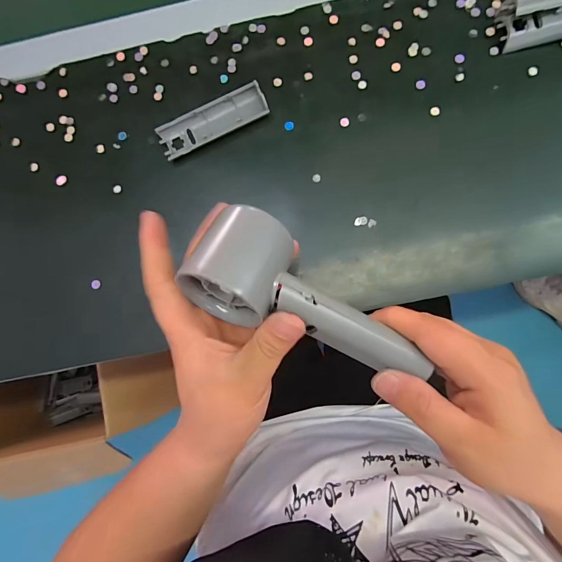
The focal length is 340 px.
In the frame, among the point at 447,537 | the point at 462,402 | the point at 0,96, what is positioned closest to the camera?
the point at 462,402

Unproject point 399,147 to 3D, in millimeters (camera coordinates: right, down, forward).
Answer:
(109, -123, 316)

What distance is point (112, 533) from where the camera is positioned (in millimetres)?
262

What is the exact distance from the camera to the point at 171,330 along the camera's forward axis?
20.7cm

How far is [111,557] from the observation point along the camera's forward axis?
265 millimetres

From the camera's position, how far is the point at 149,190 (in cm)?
32.9

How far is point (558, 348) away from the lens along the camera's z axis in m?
1.115

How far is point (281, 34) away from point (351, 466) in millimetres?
422

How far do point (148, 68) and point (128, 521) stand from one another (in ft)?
1.326

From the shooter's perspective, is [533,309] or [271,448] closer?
[271,448]

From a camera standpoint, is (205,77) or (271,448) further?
(271,448)

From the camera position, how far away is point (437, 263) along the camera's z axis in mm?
302

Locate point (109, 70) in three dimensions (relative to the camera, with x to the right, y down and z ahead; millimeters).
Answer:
(-173, -213, 347)

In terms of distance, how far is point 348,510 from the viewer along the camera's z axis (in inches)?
11.37

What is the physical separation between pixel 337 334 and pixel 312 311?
22 mm

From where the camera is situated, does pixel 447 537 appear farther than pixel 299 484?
No

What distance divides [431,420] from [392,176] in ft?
0.695

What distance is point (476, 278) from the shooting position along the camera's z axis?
29.6 cm

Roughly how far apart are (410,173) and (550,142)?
130 millimetres

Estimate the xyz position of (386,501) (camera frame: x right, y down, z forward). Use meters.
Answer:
(0.088, 0.184, 0.288)

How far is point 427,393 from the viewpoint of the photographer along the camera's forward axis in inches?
7.69

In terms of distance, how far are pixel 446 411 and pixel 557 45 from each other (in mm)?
356

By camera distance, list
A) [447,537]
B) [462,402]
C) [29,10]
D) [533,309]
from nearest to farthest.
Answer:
1. [462,402]
2. [447,537]
3. [29,10]
4. [533,309]
